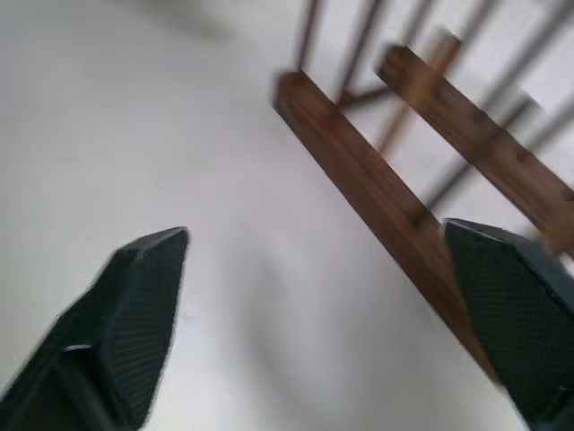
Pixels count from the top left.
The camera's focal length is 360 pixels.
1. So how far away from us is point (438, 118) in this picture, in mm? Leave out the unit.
241
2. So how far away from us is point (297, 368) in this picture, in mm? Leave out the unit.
150
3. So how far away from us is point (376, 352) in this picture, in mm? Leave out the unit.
159
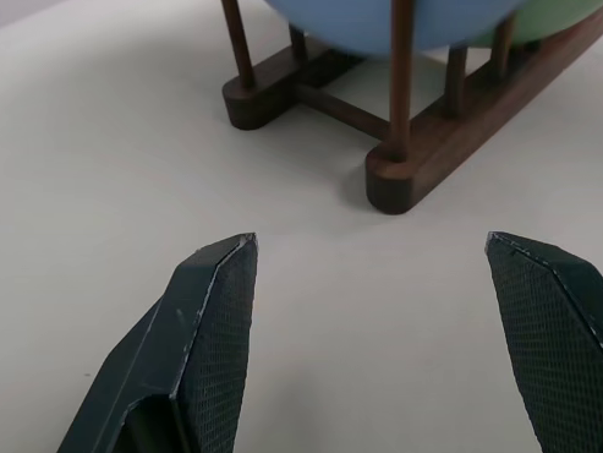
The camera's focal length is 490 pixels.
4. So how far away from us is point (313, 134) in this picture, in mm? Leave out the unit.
240
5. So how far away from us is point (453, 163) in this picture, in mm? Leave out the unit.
208
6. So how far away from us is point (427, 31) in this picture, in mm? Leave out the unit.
160
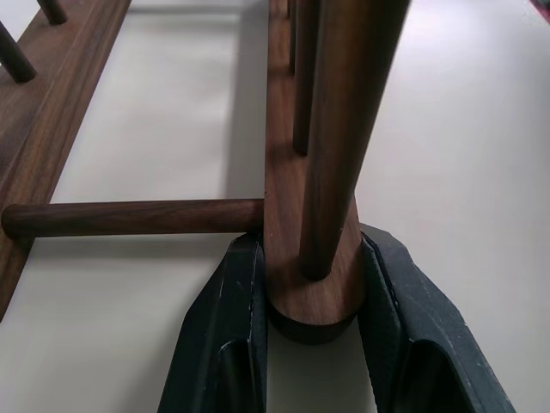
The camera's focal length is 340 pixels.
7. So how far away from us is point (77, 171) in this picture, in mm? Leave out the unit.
127
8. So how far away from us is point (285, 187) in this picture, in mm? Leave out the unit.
95
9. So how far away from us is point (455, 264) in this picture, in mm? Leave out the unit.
104
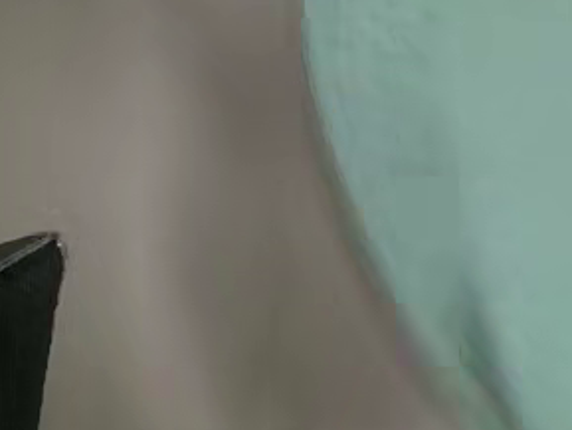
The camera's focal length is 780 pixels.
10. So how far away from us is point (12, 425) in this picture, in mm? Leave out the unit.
81
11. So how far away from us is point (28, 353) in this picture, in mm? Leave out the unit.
87
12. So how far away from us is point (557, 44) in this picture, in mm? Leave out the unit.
191
